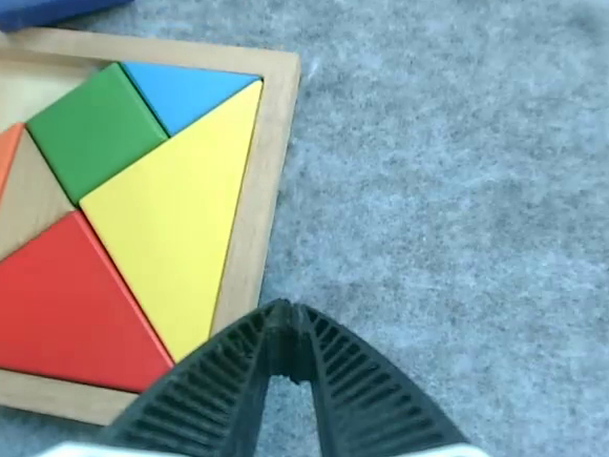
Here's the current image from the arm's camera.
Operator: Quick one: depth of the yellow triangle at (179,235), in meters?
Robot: ~0.141 m
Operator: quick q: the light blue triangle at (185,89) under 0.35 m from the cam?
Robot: yes
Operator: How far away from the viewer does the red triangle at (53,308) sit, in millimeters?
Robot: ~138 mm
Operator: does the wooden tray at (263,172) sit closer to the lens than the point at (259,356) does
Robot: no
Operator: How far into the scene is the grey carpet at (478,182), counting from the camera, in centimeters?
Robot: ~14.3 cm
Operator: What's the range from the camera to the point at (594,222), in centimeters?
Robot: ~13.7 cm
